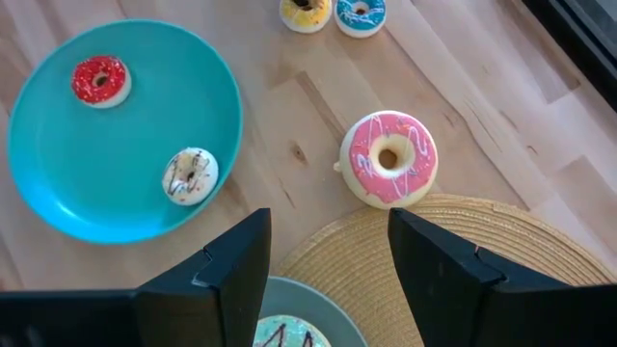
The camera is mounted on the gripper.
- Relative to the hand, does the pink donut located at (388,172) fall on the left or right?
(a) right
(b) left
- (a) right
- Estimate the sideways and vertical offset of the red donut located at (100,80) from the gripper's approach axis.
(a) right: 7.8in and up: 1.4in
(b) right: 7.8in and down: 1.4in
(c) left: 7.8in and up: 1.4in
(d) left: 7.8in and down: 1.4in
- (c) left: 7.8in and up: 1.4in
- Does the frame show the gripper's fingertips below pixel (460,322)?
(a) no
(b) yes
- (a) no
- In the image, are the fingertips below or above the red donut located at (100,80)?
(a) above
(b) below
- (b) below
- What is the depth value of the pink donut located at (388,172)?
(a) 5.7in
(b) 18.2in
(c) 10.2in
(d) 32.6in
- (c) 10.2in
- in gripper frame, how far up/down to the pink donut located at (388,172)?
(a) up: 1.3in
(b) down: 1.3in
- (b) down: 1.3in
